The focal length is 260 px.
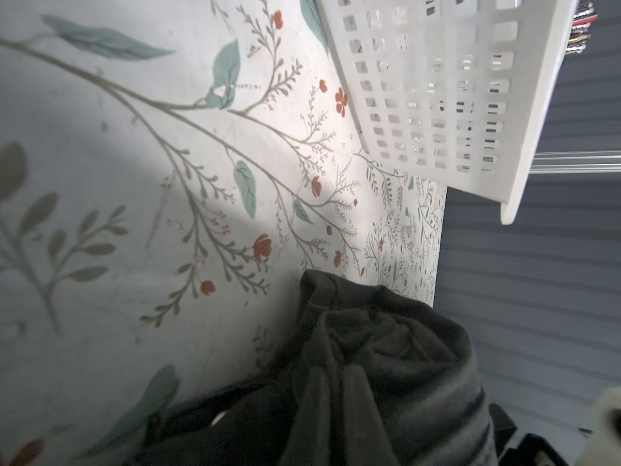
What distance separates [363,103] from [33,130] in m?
0.150

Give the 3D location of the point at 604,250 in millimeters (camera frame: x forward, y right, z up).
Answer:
(526, 656, -36)

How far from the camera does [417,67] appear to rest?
0.124m

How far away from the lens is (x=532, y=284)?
0.590m

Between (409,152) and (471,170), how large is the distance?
41 mm

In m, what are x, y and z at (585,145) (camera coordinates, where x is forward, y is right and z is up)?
(0.533, 0.619, 0.184)

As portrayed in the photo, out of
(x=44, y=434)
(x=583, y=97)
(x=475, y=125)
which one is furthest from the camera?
(x=583, y=97)

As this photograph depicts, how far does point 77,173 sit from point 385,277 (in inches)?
10.61

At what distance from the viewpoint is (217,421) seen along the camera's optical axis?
103 millimetres

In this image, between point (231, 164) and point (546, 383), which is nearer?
point (231, 164)

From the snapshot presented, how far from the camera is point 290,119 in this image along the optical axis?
131 mm

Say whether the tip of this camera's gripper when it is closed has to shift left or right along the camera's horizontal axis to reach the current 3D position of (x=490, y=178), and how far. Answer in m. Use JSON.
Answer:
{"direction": "right", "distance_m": 0.095}

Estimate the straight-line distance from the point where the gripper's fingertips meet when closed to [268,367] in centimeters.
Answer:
4.8

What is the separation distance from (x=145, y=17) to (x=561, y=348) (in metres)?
0.824

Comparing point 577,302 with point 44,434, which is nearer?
point 44,434

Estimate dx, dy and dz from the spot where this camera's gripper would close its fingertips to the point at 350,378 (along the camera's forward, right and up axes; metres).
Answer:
(-0.011, 0.005, 0.006)

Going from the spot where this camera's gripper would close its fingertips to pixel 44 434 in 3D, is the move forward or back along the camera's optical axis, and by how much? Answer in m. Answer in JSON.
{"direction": "back", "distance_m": 0.027}

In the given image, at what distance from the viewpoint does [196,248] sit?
0.315 feet

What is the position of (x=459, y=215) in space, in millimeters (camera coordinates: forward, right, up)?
(710, 426, 46)

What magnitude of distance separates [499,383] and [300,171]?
2.446 ft

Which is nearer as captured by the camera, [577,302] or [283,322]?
[283,322]

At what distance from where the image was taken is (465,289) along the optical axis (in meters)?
0.667

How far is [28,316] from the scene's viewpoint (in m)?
0.064

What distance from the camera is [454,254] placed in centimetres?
69.6

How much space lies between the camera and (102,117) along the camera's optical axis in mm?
72

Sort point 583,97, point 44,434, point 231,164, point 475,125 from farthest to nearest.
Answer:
1. point 583,97
2. point 475,125
3. point 231,164
4. point 44,434
